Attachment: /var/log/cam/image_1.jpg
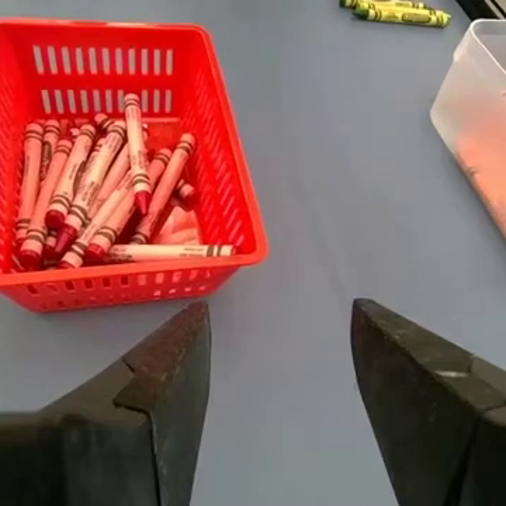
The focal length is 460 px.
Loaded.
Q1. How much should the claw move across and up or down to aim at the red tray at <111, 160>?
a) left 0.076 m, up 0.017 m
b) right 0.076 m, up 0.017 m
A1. a

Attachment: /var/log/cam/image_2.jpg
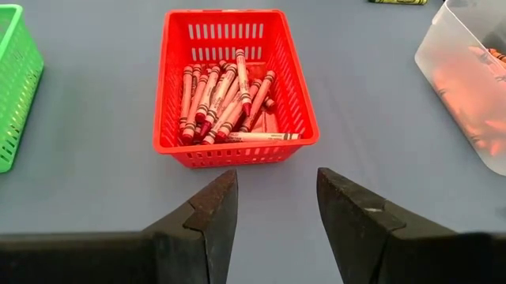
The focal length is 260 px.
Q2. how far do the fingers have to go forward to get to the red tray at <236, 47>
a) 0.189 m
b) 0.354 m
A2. a

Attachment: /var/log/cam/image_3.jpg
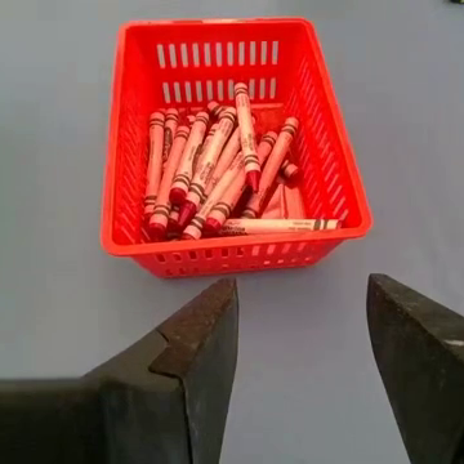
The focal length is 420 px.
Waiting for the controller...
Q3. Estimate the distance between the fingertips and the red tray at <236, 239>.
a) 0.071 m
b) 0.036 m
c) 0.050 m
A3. a

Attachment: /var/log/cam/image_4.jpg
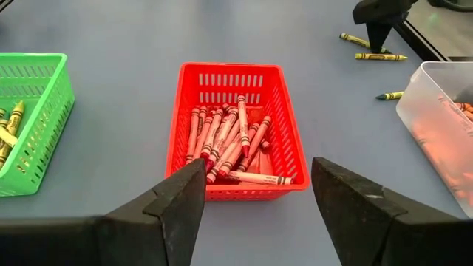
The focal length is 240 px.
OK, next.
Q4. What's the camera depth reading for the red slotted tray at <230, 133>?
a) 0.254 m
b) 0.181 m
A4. a

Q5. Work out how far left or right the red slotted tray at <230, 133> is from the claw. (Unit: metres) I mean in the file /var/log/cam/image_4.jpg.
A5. Left 0.016 m.

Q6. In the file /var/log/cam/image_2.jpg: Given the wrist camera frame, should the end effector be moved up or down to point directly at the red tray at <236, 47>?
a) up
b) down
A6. a

